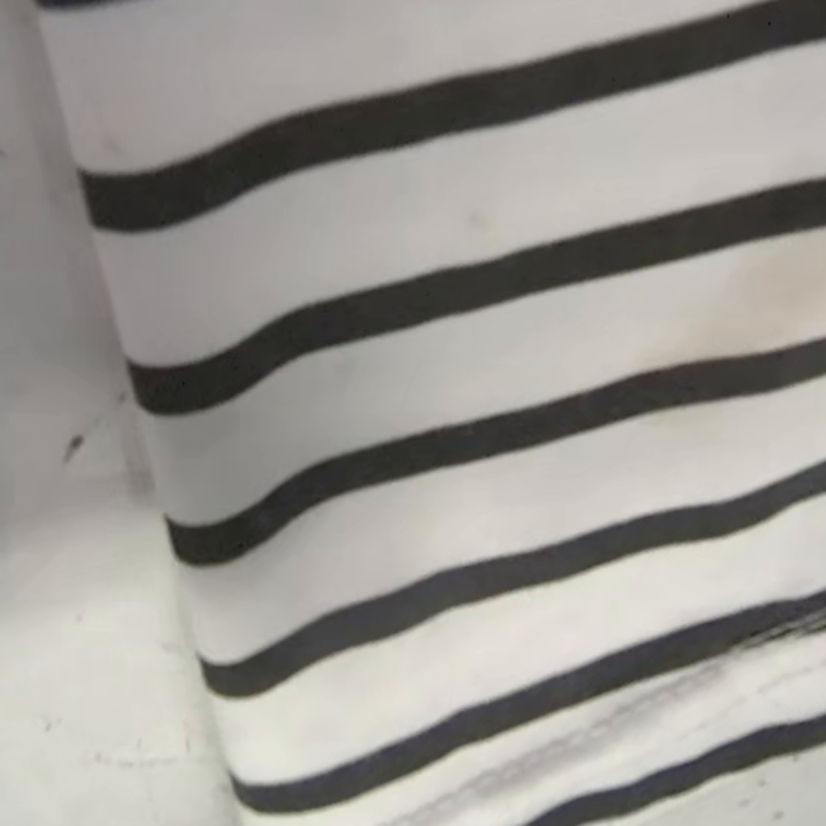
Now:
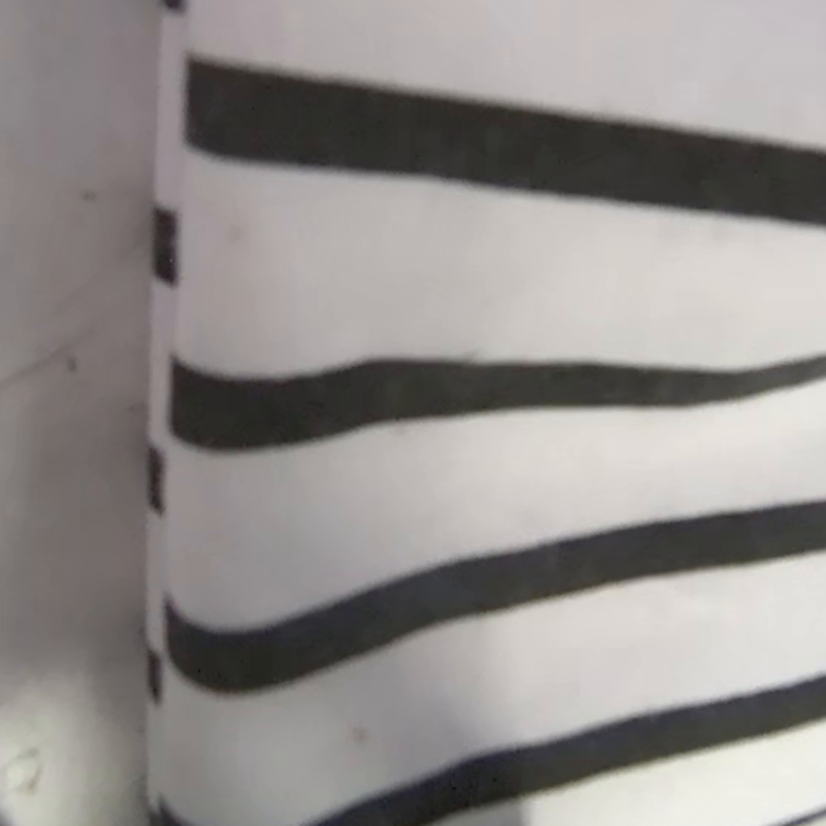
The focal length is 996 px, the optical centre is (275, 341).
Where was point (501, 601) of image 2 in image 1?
moved
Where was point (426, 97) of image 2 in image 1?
moved
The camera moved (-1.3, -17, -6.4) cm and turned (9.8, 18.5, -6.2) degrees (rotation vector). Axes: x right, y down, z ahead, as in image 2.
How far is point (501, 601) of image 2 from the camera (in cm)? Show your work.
Match in image 1: it moved, so can't triangulate
Depth ≈ 8.9 cm
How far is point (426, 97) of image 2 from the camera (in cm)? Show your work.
Match in image 1: it moved, so can't triangulate
Depth ≈ 6.4 cm
